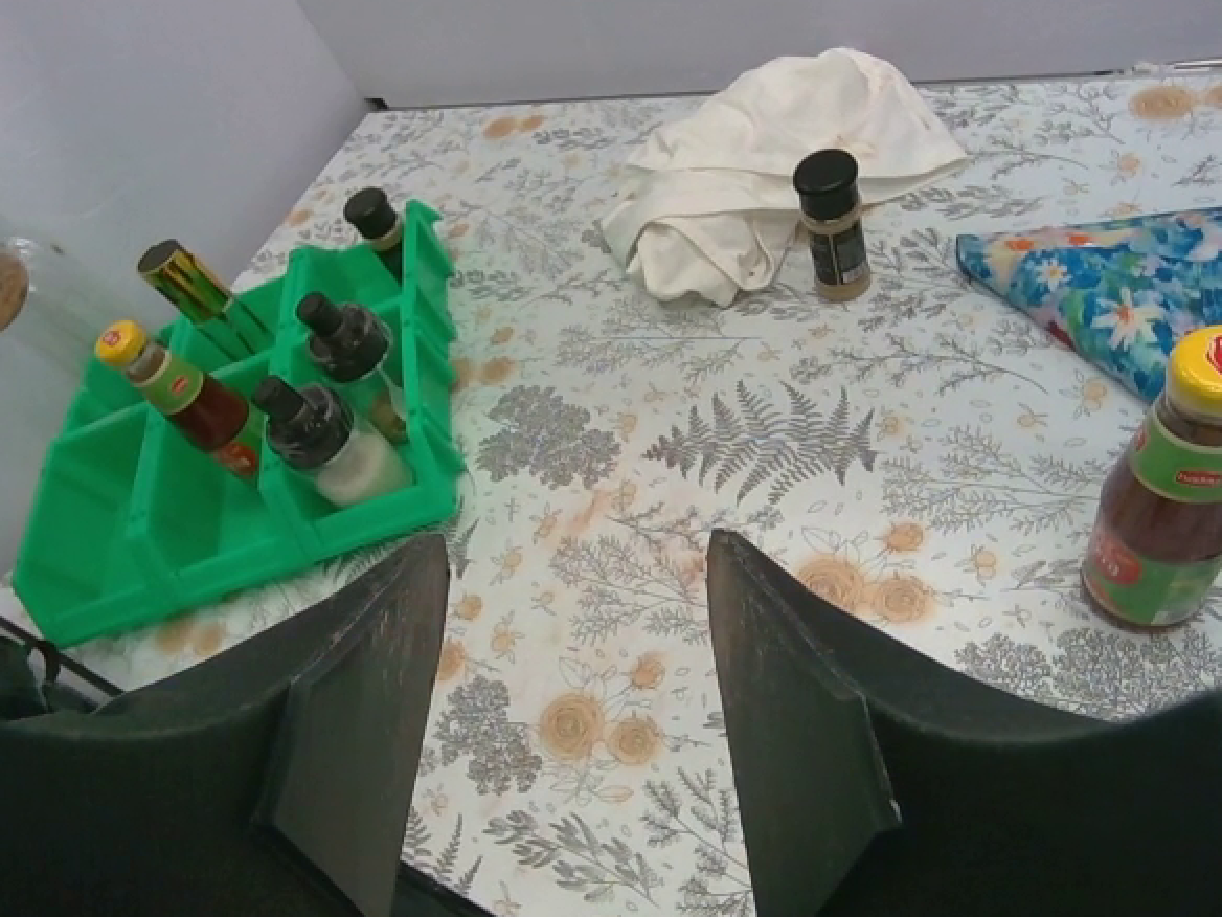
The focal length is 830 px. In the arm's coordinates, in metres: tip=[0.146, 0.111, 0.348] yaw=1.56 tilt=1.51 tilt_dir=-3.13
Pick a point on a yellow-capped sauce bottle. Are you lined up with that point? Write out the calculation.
Yellow-capped sauce bottle: pixel (1170, 522)
Going straight down, the gripper lands at: (829, 866)
Offset right in the image ≈ 0.168 m
Offset up in the image ≈ 0.099 m
Image right, in the arm's axes = (cos(yaw), sin(yaw)) = (cos(1.56), sin(1.56)) = (0.011, 1.000)
Image up, in the arm's axes = (-sin(yaw), cos(yaw)) = (-1.000, 0.011)
Move = offset right × image right + offset up × image up = 0.168 × (0.011, 1.000) + 0.099 × (-1.000, 0.011) = (-0.097, 0.169) m
Target = tip + move = (0.146, 0.111) + (-0.097, 0.169) = (0.049, 0.280) m
Length of the move = √((-0.097)² + 0.169²) = 0.195 m
Lined up (within 0.02 m)? 0.195 ≥ 0.02, so no
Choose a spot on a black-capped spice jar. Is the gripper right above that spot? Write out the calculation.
Black-capped spice jar: pixel (825, 174)
Going straight down, the gripper lands at: (829, 866)
Offset right in the image ≈ 0.076 m
Offset up in the image ≈ 0.378 m
Image right, in the arm's axes = (cos(yaw), sin(yaw)) = (cos(1.56), sin(1.56)) = (0.011, 1.000)
Image up, in the arm's axes = (-sin(yaw), cos(yaw)) = (-1.000, 0.011)
Move = offset right × image right + offset up × image up = 0.076 × (0.011, 1.000) + 0.378 × (-1.000, 0.011) = (-0.377, 0.080) m
Target = tip + move = (0.146, 0.111) + (-0.377, 0.080) = (-0.231, 0.191) m
Length of the move = √((-0.377)² + 0.080²) = 0.385 m
Lined up (within 0.02 m)? 0.385 ≥ 0.02, so no
